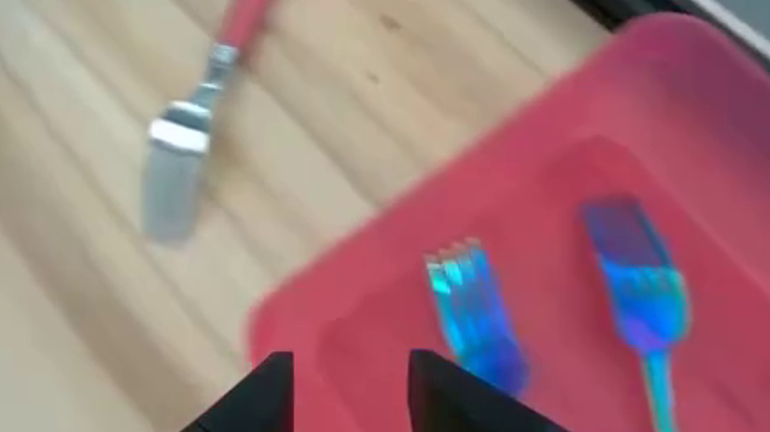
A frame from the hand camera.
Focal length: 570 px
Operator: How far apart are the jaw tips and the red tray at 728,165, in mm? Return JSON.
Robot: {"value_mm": 188}
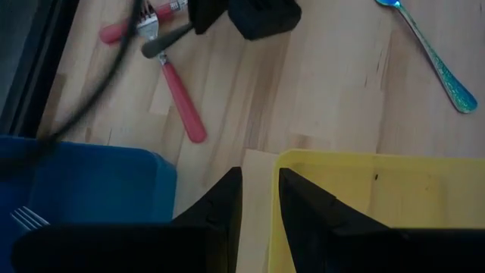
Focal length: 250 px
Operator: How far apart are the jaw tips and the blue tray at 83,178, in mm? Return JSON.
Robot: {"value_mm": 257}
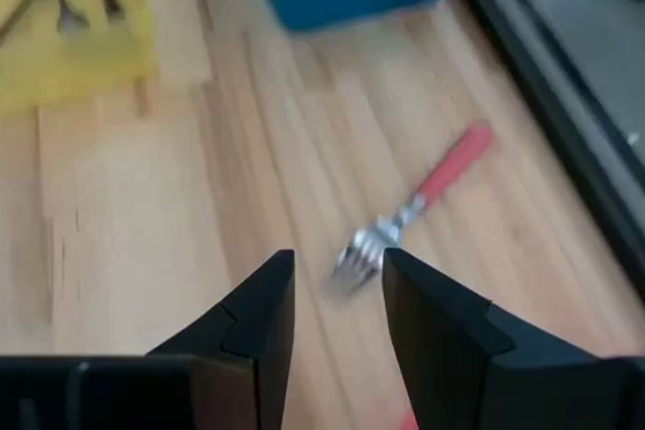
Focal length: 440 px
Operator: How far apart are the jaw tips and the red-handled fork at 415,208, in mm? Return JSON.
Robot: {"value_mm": 214}
